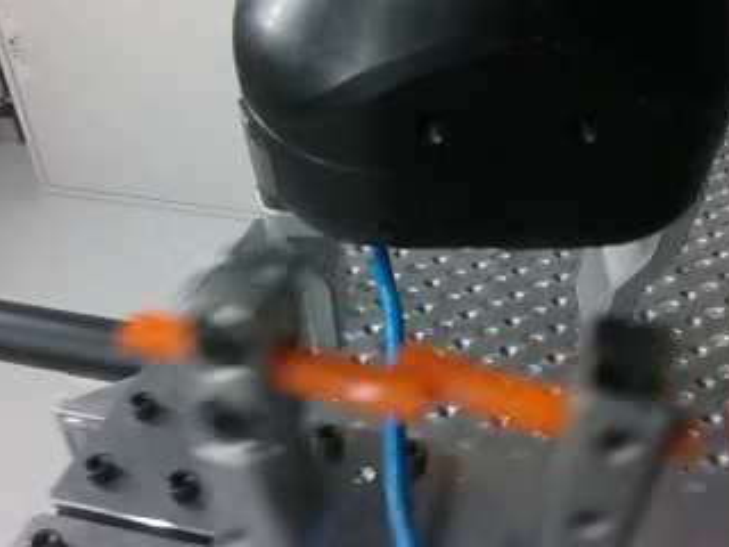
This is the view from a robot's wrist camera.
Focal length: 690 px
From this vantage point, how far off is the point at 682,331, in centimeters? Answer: 30.0
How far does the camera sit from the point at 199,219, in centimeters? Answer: 169.6
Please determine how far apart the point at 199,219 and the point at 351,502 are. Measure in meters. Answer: 1.534
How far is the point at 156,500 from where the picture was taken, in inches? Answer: 9.1
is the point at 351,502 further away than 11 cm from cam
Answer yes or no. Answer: yes
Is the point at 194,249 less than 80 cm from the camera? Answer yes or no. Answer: no
